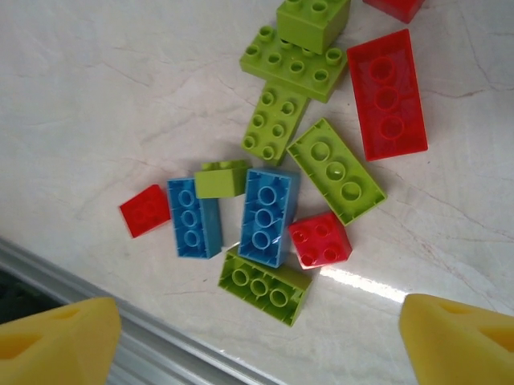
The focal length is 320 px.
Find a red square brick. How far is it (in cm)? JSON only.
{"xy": [320, 239], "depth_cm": 20.4}
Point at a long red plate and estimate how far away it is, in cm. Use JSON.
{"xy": [387, 95], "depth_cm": 17.1}
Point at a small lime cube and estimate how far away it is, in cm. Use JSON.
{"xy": [223, 179], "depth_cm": 21.4}
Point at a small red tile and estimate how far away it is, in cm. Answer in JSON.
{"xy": [145, 210], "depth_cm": 26.5}
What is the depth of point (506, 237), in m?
0.175
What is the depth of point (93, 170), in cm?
31.8
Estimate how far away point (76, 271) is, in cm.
35.9
